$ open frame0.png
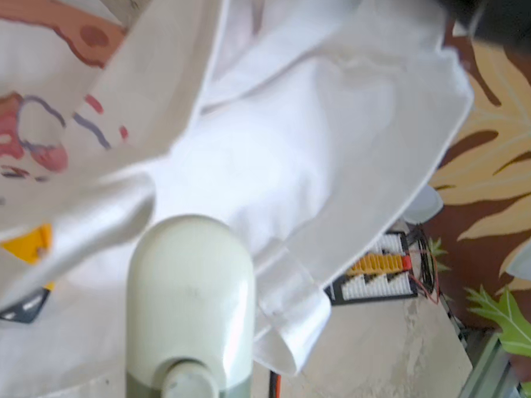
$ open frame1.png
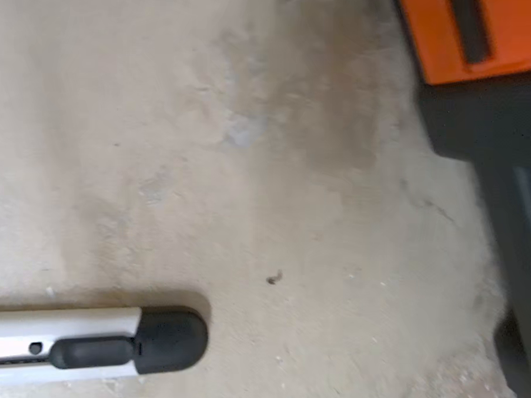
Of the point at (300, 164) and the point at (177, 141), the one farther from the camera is the point at (300, 164).
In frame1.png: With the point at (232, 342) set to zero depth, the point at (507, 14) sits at -39 millimeters.
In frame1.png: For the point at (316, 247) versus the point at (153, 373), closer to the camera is the point at (153, 373).
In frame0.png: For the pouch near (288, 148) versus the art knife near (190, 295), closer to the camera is the art knife.
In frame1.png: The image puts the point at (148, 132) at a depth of 154 millimeters.
